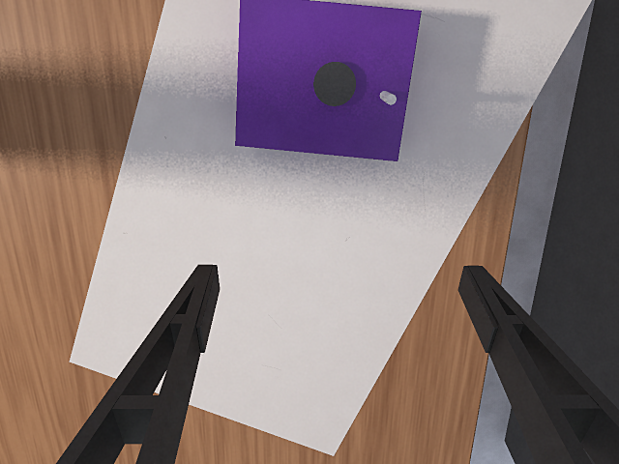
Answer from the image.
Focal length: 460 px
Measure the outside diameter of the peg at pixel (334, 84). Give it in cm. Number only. 3
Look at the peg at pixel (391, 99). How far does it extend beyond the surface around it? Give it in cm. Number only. 4
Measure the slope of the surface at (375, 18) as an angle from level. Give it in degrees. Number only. 0
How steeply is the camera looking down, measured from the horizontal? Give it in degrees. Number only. 70
